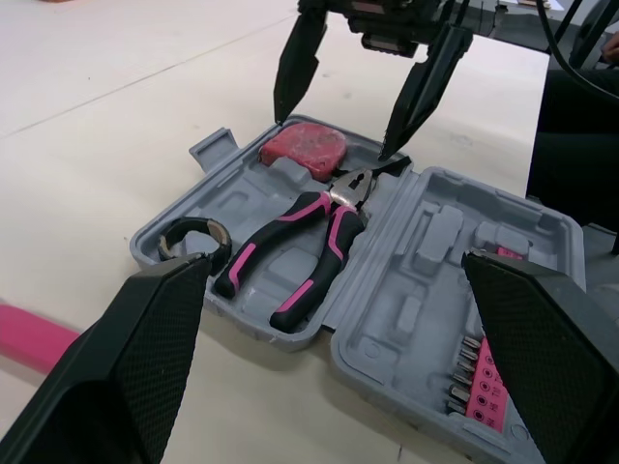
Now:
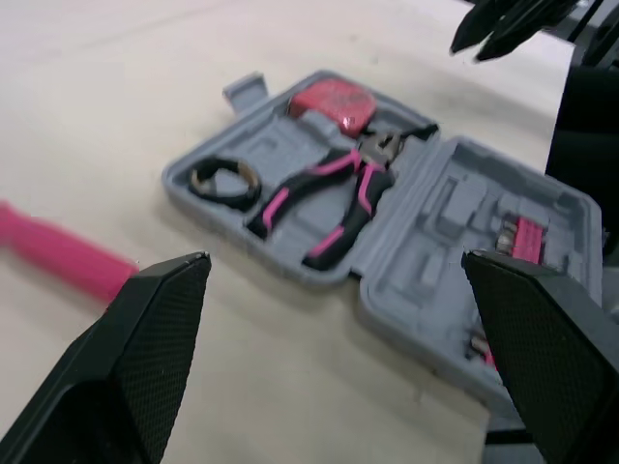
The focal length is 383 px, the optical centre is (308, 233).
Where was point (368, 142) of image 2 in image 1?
[338, 183]
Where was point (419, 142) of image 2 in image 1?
[391, 179]
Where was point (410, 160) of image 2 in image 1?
[383, 199]
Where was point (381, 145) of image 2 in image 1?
[353, 185]
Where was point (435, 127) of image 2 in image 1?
[408, 159]
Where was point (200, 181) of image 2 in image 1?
[170, 246]
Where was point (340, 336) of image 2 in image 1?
[316, 396]
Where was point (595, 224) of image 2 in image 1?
[577, 246]
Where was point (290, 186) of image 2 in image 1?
[259, 238]
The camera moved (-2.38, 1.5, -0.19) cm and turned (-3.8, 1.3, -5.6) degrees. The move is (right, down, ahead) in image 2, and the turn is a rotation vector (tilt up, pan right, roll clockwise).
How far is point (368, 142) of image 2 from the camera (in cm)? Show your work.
Match in image 1: (338, 183)
Lens distortion: small
Without the rotation = (338, 183) rotated by (3.8, -1.3, 5.6) degrees = (336, 160)
Parallax in x = 336 − 368 = -32 px
Pixels from centre = 336 − 308 = 28 px
Depth = (focal length × move right − pixels from centre × move ahead) / parallax = (383 × (-2.38) − 28 × (-0.19)) / (-32) = (-911.54 − (-5.32)) / (-32) = -906.22 / (-32) = 28.3 cm
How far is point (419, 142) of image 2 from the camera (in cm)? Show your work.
Match in image 1: (391, 179)
Lens distortion: small
Without the rotation = (391, 179) rotated by (3.8, -1.3, 5.6) degrees = (389, 161)
Parallax in x = 389 − 419 = -30 px
Pixels from centre = 389 − 308 = 81 px
Depth = (focal length × move right − pixels from centre × move ahead) / parallax = (383 × (-2.38) − 81 × (-0.19)) / (-30) = (-911.54 − (-15.39)) / (-30) = -896.15 / (-30) = 29.9 cm
